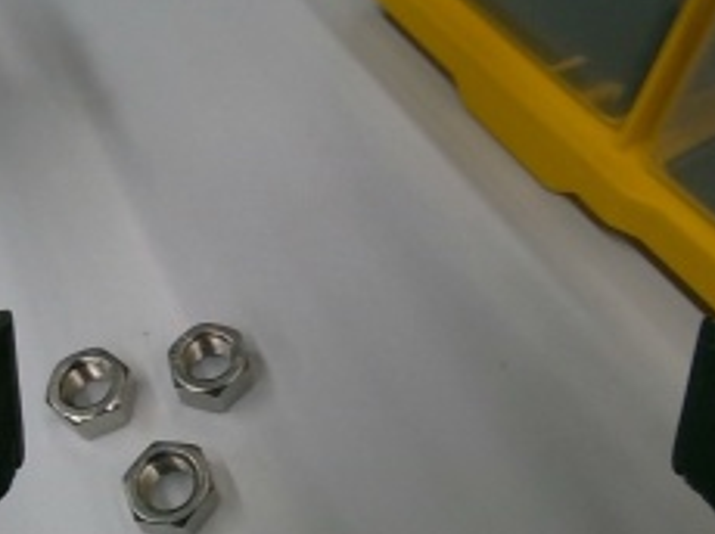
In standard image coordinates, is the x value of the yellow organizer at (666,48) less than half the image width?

no

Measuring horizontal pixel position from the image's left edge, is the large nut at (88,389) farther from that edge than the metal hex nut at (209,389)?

no

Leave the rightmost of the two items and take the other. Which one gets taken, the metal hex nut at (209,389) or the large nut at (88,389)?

the large nut

